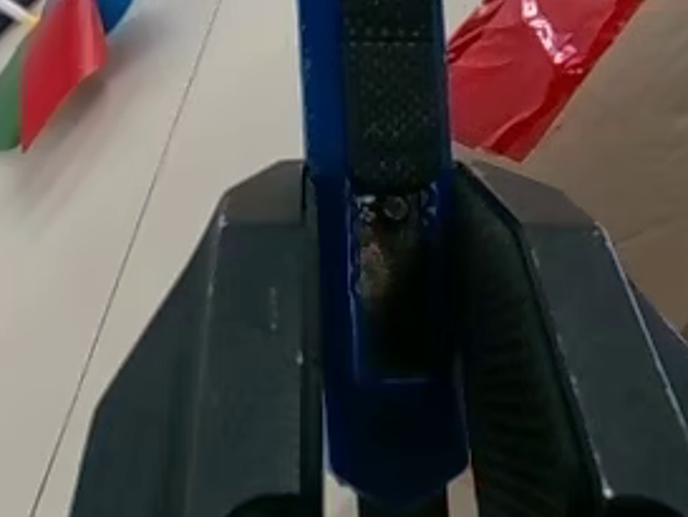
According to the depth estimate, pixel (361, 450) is 3.6 inches from the camera.
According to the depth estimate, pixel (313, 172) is 3.6 inches from the camera.
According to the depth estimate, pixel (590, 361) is 2.6 inches from the camera.
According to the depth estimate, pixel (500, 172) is 3.6 inches from the camera.
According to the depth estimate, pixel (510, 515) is 3.0 inches from the camera.
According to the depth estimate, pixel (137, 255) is 13.1 inches from the camera.
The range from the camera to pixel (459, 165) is 3.7 inches.
